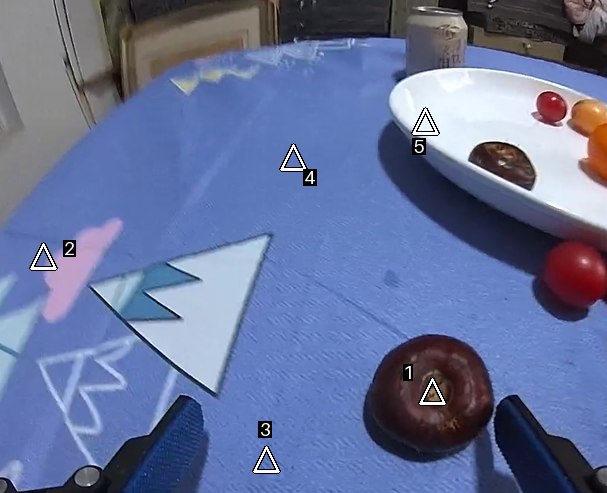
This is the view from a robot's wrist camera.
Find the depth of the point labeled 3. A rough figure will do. 113 mm
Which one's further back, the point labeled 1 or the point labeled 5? The point labeled 5
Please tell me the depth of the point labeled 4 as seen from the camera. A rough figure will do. 259 mm
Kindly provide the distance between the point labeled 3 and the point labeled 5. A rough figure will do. 236 mm
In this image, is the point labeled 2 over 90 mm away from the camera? Yes
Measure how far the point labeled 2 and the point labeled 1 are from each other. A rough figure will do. 266 mm
